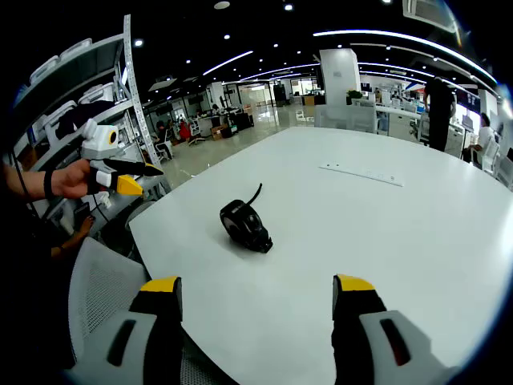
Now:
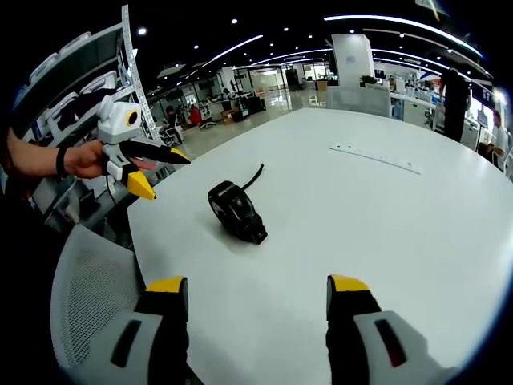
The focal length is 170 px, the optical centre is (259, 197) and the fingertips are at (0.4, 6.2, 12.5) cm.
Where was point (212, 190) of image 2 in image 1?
[224, 208]
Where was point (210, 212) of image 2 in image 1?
[220, 227]
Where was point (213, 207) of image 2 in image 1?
[225, 222]
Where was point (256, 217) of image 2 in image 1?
[263, 230]
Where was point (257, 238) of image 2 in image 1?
[264, 247]
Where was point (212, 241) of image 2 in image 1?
[223, 252]
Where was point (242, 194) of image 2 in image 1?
[252, 211]
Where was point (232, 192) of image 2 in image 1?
[244, 210]
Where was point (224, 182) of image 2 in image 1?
[235, 201]
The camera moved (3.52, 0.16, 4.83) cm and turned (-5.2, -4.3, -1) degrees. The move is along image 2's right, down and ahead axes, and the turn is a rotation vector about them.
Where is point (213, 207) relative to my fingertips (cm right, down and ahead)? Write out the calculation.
Same point in image 1: (225, 222)
Lens distortion: small
Corrected for the turn = (225, 222) rotated by (5.2, 4.3, 1) degrees = (238, 206)
Shift in x = 238 - 213 = 25 px
Pixels from centre = 238 - 259 = -21 px
Depth = (focal length * move right - pixels from centre * move ahead) / shift = (170 * 3.52 - (-21) * 4.83) / 25 = (598.4 - (-101.43)) / 25 = 699.83 / 25 = 28.0 cm
Right of the camera = (x - centre x) * depth / focal length = (213 - 259) * 28.0 / 170 = -7.6 cm
Down from the camera = (y - centre y) * depth / focal length = (207 - 197) * 28.0 / 170 = 1.6 cm
Offset = (right, down, depth) - fingertips = (-7.6, 1.6, 28.0) - (0.4, 6.2, 12.5) = (-8.0, -4.6, 15.5) cm
Between the fingers? no
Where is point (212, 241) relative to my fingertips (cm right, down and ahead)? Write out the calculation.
Same point in image 1: (223, 252)
Lens distortion: small
Corrected for the turn = (223, 252) rotated by (5.2, 4.3, 1) degrees = (236, 234)
Shift in x = 236 - 212 = 24 px
Pixels from centre = 236 - 259 = -23 px
Depth = (focal length * move right - pixels from centre * move ahead) / shift = (170 * 3.52 - (-23) * 4.83) / 24 = (598.4 - (-111.09)) / 24 = 709.49 / 24 = 29.6 cm
Right of the camera ≈ -8.5 cm
Down from the camera ≈ 8.0 cm
Offset = (right, down, depth) - fingertips = (-8.5, 8.0, 29.6) - (0.4, 6.2, 12.5) = (-8.9, 1.8, 17.1) cm
Between the fingers? no
